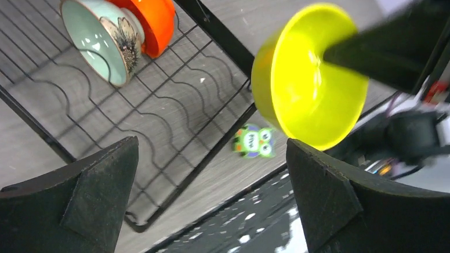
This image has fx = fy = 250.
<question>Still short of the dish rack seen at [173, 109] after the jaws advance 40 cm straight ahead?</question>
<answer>no</answer>
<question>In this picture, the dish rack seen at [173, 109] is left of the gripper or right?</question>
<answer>left</answer>
